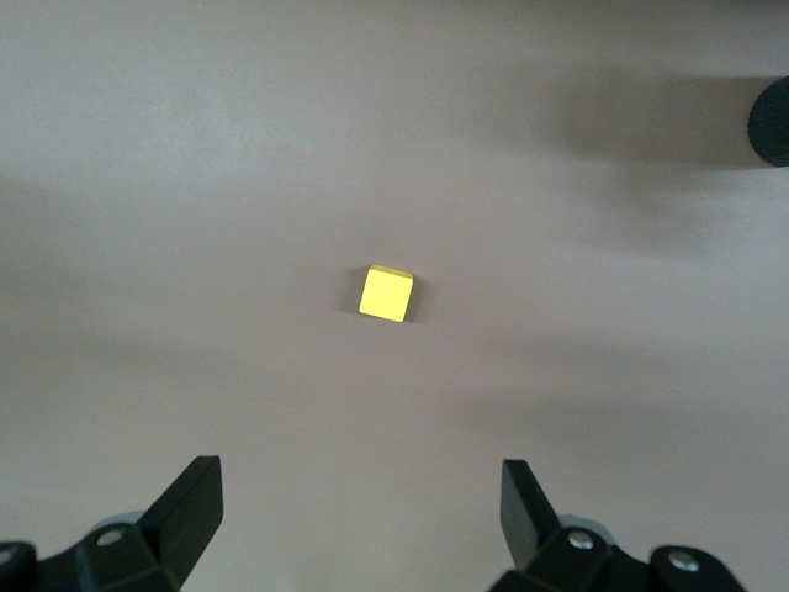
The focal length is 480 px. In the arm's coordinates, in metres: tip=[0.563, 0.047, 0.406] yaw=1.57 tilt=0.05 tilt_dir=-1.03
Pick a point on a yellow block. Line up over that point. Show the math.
Yellow block: pixel (387, 286)
Going straight down, the gripper lands at: (398, 305)
Offset right in the image ≈ -0.011 m
Offset up in the image ≈ 0.021 m
Image right, in the arm's axes = (cos(yaw), sin(yaw)) = (cos(1.57), sin(1.57)) = (0.001, 1.000)
Image up, in the arm's axes = (-sin(yaw), cos(yaw)) = (-1.000, 0.001)
Move = offset right * image right + offset up * image up = -0.011 * (0.001, 1.000) + 0.021 * (-1.000, 0.001) = (-0.021, -0.011) m
Target = tip + move = (0.563, 0.047) + (-0.021, -0.011) = (0.542, 0.036) m
Length of the move = sqrt((-0.021)^2 + (-0.011)^2) = 0.024 m
Lined up before the move (within 0.02 m)? 0.024 >= 0.02, so no
